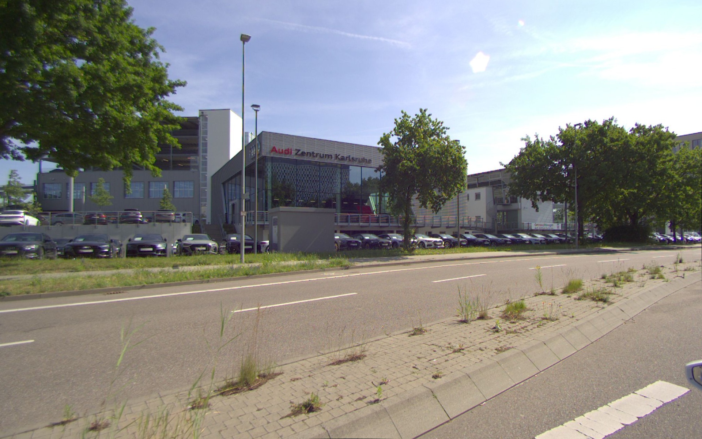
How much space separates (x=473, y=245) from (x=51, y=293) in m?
23.6

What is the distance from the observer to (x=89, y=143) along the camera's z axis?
1548 cm

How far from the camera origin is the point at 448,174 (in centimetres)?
2367

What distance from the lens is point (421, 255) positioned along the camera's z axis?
19.4 meters

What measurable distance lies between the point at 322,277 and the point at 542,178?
28411 millimetres

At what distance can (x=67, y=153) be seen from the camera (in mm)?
15072

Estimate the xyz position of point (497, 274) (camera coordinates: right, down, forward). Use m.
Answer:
(4.58, 1.59, 11.45)

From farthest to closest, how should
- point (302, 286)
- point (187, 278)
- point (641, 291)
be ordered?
point (187, 278) → point (302, 286) → point (641, 291)

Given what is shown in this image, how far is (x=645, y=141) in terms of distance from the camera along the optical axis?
30048 mm

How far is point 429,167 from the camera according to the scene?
21.1m

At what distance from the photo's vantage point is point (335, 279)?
11077 mm

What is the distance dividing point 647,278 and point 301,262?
37.0ft

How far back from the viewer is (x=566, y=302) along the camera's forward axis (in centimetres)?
610

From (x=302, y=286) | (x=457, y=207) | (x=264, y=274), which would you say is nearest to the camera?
(x=302, y=286)

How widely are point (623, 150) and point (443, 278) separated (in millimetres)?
27153

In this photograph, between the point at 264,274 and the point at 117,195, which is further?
the point at 117,195

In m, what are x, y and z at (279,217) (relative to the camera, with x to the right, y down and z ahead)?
(-4.44, -0.24, 21.50)

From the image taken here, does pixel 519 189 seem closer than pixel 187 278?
No

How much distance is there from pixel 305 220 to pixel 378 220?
21.1 m

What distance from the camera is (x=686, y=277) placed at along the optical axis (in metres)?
9.99

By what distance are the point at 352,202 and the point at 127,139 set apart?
47070 mm

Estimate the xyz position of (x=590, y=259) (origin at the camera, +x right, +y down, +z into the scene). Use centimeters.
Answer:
(1114, 167, 1692)

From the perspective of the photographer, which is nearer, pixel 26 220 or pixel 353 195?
pixel 26 220
